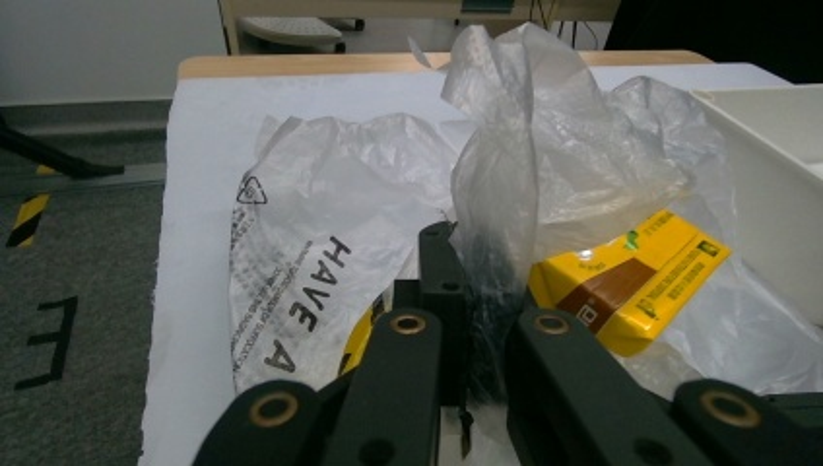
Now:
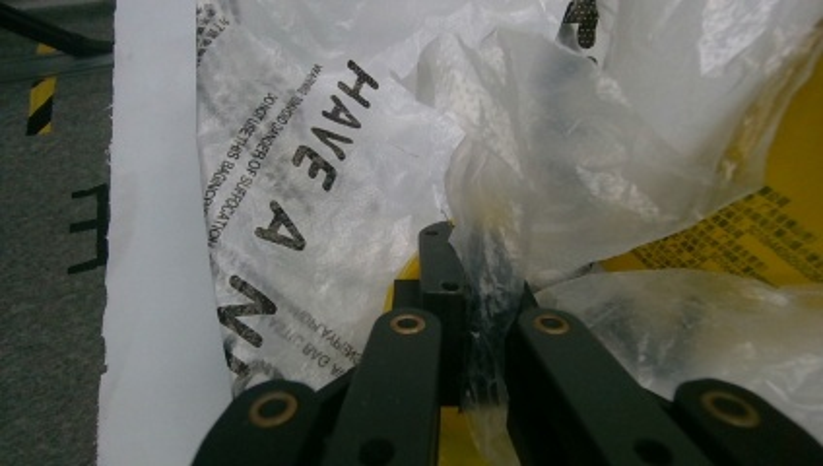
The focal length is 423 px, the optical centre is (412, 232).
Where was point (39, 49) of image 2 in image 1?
[39, 169]
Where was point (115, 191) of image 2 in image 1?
[157, 323]
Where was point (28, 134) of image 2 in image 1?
[7, 246]
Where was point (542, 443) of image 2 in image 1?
on the gripper
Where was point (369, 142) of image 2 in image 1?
[338, 294]
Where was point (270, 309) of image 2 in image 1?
hidden
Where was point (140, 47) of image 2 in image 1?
[181, 218]
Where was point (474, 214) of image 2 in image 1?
moved
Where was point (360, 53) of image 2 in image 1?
[335, 230]
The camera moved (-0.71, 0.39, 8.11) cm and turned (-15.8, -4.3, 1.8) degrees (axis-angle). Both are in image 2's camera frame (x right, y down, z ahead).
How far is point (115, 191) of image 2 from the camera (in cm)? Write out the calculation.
In image 1: (157, 323)
Lens distortion: small
Corrected for the turn = (157, 323) rotated by (15.8, 4.3, -1.8) degrees = (205, 211)
Parallax in x = 205 - 115 = 90 px
Pixels from centre = 205 - 412 = -207 px
Depth = (focal length * move right - pixels from centre * move ahead) / parallax = (423 * (-0.71) - (-207) * 8.11) / 90 = (-300.33 - (-1678.77)) / 90 = 1378.44 / 90 = 15.3 cm
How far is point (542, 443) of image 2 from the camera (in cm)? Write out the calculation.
In image 1: it moves with the camera, so can't triangulate
Depth by eye: about 6.8 cm
